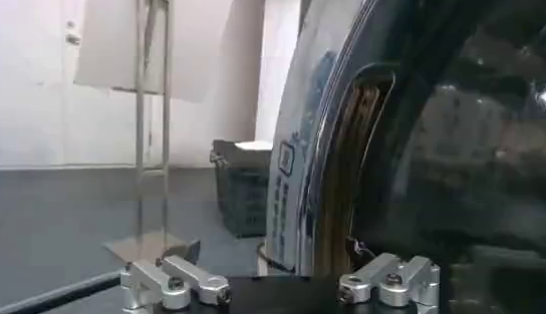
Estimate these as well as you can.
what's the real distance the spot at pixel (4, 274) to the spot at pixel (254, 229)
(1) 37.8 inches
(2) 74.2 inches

1

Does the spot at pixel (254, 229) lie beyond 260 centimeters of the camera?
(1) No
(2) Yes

1

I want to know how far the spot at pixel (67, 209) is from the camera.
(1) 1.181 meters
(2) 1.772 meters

2

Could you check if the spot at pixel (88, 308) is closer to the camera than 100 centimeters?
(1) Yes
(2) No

1

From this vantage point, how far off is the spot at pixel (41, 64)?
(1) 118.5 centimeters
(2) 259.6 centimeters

2

